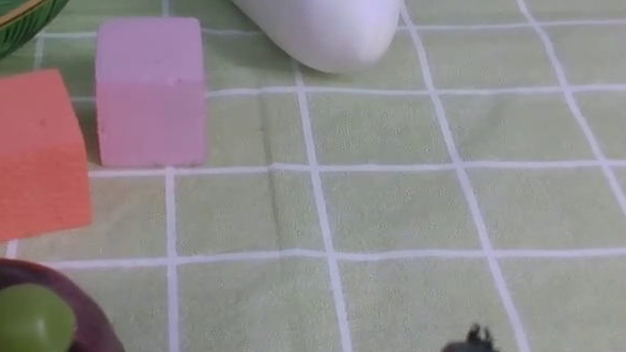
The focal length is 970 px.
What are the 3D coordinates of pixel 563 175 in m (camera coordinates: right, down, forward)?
(0.080, 0.000, 0.326)

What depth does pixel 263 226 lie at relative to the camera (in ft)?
0.973

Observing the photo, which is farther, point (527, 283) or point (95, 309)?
point (527, 283)

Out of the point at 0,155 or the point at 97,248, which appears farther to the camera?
the point at 97,248

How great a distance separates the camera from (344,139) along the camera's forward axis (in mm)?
329

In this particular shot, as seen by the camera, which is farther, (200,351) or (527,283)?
(527,283)

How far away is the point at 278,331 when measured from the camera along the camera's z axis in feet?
0.882

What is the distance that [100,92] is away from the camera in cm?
28.9

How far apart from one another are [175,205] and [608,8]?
0.663 feet

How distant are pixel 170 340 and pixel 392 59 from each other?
15.1 cm

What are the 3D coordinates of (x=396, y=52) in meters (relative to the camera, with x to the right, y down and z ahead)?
(0.031, -0.046, 0.368)

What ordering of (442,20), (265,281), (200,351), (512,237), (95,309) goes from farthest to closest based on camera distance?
(442,20)
(512,237)
(265,281)
(200,351)
(95,309)

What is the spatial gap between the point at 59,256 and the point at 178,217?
0.128ft

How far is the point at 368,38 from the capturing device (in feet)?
1.076

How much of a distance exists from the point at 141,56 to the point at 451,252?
11.2 centimetres

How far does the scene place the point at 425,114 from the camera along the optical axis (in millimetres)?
342

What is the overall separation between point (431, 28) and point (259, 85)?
77 millimetres

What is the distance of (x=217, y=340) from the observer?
0.867 feet

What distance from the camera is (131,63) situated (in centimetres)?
29.3

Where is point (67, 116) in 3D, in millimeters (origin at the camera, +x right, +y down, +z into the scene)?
(-71, -17, 274)

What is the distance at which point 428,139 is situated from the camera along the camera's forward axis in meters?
0.333

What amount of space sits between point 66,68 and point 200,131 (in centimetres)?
7.3

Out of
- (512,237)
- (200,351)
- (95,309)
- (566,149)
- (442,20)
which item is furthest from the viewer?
(442,20)
